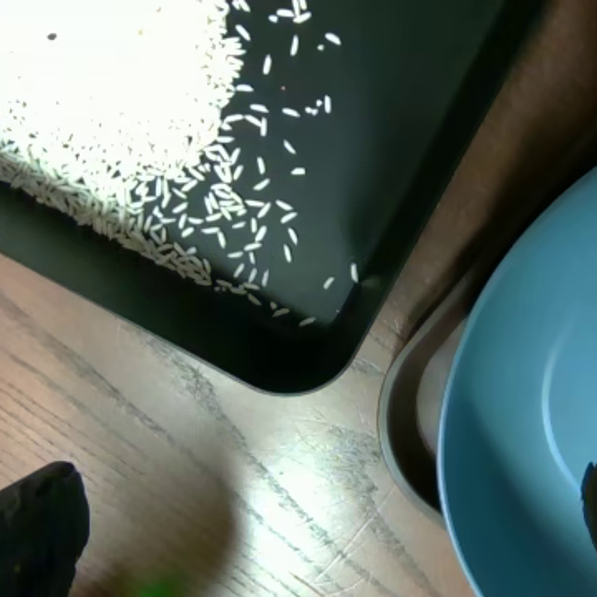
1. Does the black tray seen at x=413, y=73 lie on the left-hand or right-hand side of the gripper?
Right.
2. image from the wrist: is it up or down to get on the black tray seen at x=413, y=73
Up.
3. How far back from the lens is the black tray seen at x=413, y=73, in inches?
7.3 inches.
